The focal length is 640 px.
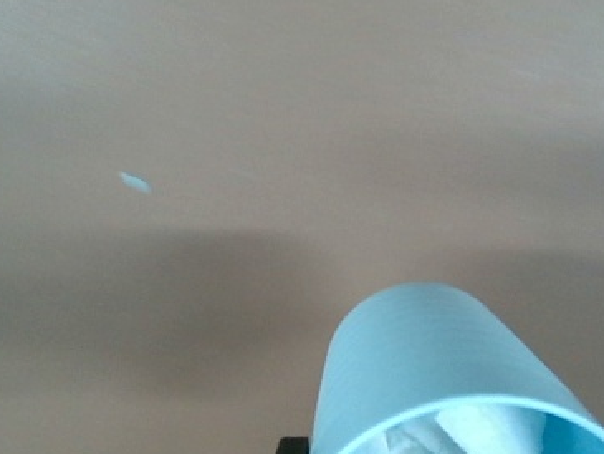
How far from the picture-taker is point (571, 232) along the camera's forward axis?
0.987 ft

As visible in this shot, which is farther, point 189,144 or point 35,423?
point 35,423

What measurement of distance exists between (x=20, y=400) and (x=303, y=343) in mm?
142

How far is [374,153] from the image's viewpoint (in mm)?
294

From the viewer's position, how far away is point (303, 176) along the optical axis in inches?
11.69

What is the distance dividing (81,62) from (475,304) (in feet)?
0.654

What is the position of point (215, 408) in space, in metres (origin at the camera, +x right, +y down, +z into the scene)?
(-0.043, 0.091, 0.322)

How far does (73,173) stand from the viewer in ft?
0.978

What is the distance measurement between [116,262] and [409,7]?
0.176m

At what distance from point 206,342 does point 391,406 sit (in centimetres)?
20.0

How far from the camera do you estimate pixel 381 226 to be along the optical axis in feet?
0.988

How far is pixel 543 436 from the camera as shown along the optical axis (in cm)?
16.8

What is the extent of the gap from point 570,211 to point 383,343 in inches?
6.98

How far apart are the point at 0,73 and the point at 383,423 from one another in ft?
0.799

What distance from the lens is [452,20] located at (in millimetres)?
281

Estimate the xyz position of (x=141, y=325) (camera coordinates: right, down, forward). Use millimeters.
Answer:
(-77, 48, 313)

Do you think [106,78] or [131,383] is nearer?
[106,78]

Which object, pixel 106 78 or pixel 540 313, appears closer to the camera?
pixel 106 78

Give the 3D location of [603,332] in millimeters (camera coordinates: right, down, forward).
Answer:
(153, 53, 312)

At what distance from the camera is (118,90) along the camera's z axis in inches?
11.41

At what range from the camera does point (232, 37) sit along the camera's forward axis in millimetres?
284
